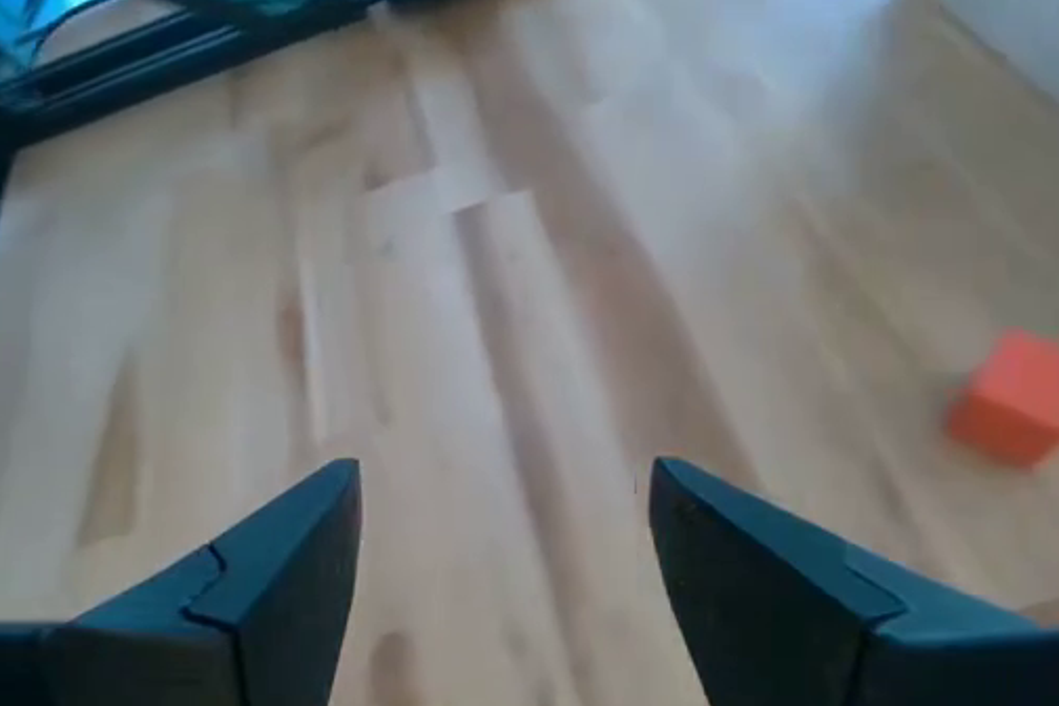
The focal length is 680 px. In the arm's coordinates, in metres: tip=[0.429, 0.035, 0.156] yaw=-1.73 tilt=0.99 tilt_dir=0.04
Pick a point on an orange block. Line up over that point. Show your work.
Orange block: at (1020, 410)
Spot straight below the gripper: (609, 671)
Error right in the image ≈ 0.141 m
Error up in the image ≈ 0.066 m
Image right, in the arm's axes = (cos(yaw), sin(yaw)) = (cos(-1.73), sin(-1.73)) = (-0.159, -0.987)
Image up, in the arm's axes = (-sin(yaw), cos(yaw)) = (0.987, -0.159)
Move = error right × image right + error up × image up = 0.141 × (-0.159, -0.987) + 0.066 × (0.987, -0.159) = (0.043, -0.150) m
Target = tip + move = (0.429, 0.035) + (0.043, -0.150) = (0.472, -0.115) m
Length of the move = √(0.043² + (-0.150)²) = 0.156 m
Already lined up (within 0.02 m)? 0.156 ≥ 0.02, so no
